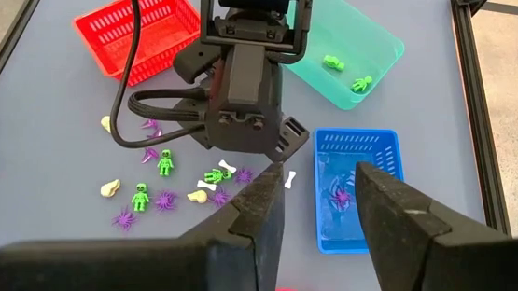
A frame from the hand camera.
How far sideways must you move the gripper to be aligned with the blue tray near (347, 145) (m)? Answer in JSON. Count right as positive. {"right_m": 0.071}
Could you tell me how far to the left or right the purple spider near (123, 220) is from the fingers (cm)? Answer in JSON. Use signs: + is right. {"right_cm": -21.7}
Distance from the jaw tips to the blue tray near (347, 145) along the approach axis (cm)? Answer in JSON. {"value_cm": 29.9}
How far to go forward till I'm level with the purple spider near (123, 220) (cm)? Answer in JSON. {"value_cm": 21.6}
